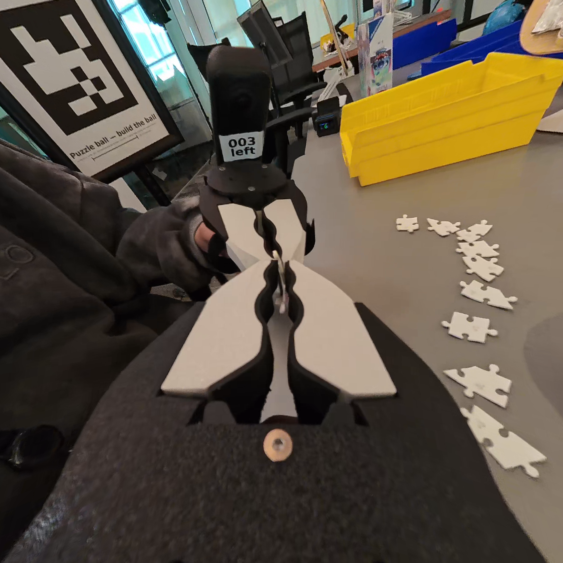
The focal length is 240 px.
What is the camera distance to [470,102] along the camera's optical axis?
0.35 meters

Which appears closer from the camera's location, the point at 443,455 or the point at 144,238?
the point at 443,455

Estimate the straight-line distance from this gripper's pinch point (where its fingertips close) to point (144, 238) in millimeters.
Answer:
284

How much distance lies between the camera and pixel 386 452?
48 mm

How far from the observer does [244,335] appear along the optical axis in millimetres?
79

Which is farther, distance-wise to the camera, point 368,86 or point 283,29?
point 283,29

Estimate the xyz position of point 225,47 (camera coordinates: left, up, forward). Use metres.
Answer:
(0.037, 0.156, 0.157)

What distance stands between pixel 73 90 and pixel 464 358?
693 mm

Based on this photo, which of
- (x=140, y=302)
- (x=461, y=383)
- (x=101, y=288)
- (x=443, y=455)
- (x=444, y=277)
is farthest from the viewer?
(x=140, y=302)

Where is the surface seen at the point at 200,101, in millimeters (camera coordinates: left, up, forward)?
(1373, 3057, 4001)

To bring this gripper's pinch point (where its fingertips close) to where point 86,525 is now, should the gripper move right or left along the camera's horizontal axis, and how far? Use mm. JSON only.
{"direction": "left", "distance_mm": 32}

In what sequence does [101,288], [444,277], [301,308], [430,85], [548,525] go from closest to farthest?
[301,308], [548,525], [444,277], [101,288], [430,85]

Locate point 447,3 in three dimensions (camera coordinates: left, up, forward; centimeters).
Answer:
(-204.1, 341.5, 289.8)

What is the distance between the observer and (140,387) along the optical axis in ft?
0.21

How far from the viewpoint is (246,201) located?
8.16 inches

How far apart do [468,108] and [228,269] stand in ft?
1.41

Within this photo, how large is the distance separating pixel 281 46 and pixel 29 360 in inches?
75.56

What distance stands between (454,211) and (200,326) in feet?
1.28

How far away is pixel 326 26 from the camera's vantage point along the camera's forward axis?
353.1 centimetres

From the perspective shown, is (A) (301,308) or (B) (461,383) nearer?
(A) (301,308)

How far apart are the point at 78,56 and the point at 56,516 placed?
641mm

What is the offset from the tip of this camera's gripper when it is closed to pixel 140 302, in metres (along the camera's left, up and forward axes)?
(0.220, -0.043, 0.227)

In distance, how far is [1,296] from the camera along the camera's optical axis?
212 mm

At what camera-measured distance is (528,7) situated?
2.587ft

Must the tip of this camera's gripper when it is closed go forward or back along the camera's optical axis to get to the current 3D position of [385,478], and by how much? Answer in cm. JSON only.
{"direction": "back", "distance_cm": 9.8}

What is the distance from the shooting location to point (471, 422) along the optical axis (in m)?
0.17

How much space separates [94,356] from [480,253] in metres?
0.45
